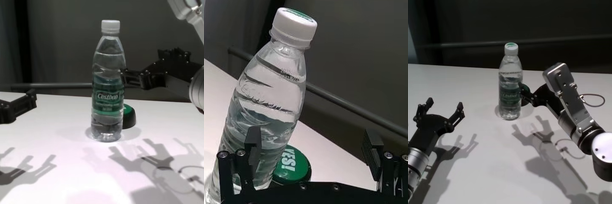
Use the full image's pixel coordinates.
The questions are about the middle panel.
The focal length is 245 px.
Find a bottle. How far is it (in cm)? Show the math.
Pixel: (260, 117)
Opposite edges: (237, 83), (300, 110)
Apparent size = sqrt((300 - 237)^2 + (110 - 83)^2) = 69 px
Actual size: about 5.4 cm
Distance = focal length * actual size / apparent size = 245 * 5.4 / 69 = 19.2 cm
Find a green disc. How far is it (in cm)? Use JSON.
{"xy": [289, 170], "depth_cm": 31.1}
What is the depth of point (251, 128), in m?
0.169
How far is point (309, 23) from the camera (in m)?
0.166
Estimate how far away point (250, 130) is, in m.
0.167
